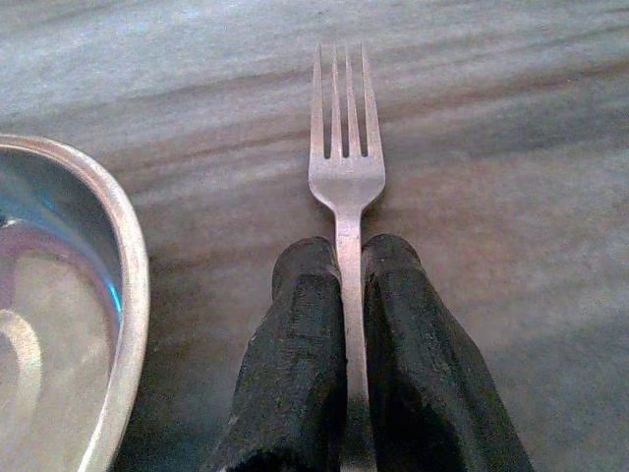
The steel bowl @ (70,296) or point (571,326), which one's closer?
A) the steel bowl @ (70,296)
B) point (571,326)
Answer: B
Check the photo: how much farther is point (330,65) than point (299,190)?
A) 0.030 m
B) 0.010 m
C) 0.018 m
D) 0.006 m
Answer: A
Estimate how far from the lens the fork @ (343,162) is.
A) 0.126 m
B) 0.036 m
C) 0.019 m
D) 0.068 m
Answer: A
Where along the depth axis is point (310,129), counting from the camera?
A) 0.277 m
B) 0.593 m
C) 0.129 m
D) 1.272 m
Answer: C
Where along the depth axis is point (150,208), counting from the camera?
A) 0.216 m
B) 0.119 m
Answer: B
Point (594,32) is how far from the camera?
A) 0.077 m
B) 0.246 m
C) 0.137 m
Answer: C
